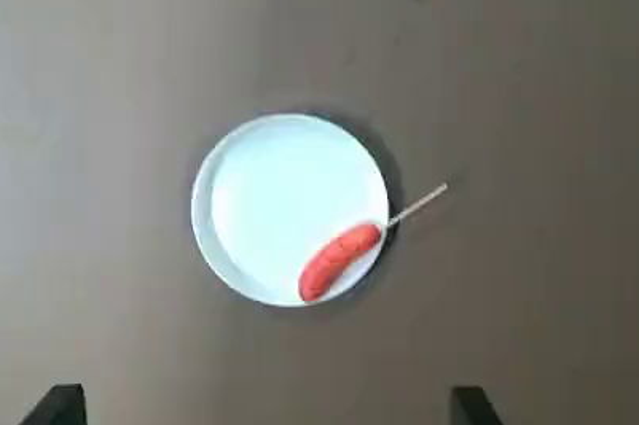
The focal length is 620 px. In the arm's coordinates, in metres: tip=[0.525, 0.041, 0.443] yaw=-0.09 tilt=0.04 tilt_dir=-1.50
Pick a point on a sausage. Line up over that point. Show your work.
Sausage: at (352, 244)
Going straight down, the gripper lands at: (295, 161)
Error right in the image ≈ 0.052 m
Error up in the image ≈ -0.075 m
Image right, in the arm's axes = (cos(yaw), sin(yaw)) = (cos(-0.09), sin(-0.09)) = (0.996, -0.090)
Image up, in the arm's axes = (-sin(yaw), cos(yaw)) = (0.090, 0.996)
Move = error right × image right + error up × image up = 0.052 × (0.996, -0.090) + (-0.075) × (0.090, 0.996) = (0.045, -0.079) m
Target = tip + move = (0.525, 0.041) + (0.045, -0.079) = (0.570, -0.038) m
Length of the move = √(0.045² + (-0.079)²) = 0.091 m
Already lined up (within 0.02 m)? 0.091 ≥ 0.02, so no
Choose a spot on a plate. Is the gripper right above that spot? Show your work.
Plate: at (284, 182)
Going straight down, the gripper lands at: (295, 161)
Error right in the image ≈ -0.011 m
Error up in the image ≈ -0.020 m
Image right, in the arm's axes = (cos(yaw), sin(yaw)) = (cos(-0.09), sin(-0.09)) = (0.996, -0.090)
Image up, in the arm's axes = (-sin(yaw), cos(yaw)) = (0.090, 0.996)
Move = error right × image right + error up × image up = -0.011 × (0.996, -0.090) + (-0.020) × (0.090, 0.996) = (-0.013, -0.019) m
Target = tip + move = (0.525, 0.041) + (-0.013, -0.019) = (0.512, 0.022) m
Length of the move = √((-0.013)² + (-0.019)²) = 0.023 m
Lined up (within 0.02 m)? 0.023 ≥ 0.02, so no
